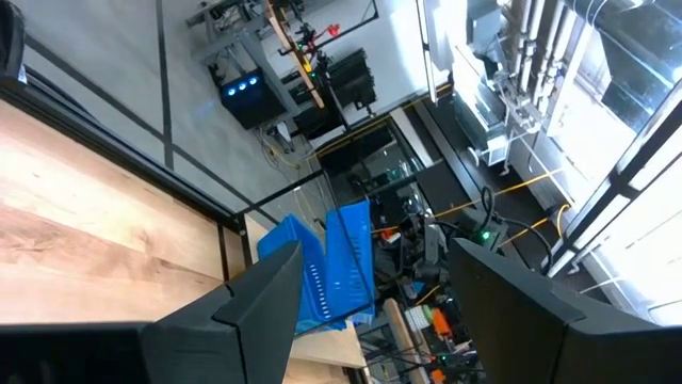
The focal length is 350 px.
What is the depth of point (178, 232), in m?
0.417
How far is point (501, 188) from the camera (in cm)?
456.6
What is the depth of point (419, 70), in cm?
471.9
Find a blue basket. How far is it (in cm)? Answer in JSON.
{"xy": [348, 291], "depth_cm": 38.8}
